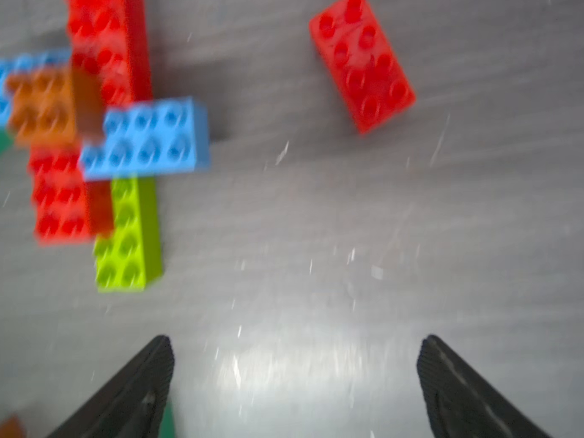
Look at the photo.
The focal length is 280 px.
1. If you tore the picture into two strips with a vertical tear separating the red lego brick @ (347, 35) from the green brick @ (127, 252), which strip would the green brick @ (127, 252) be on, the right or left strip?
left
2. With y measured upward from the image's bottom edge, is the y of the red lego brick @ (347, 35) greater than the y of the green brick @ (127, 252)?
yes
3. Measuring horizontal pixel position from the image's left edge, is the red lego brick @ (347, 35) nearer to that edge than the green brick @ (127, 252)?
no
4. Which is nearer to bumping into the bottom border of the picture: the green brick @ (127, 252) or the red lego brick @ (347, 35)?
the green brick
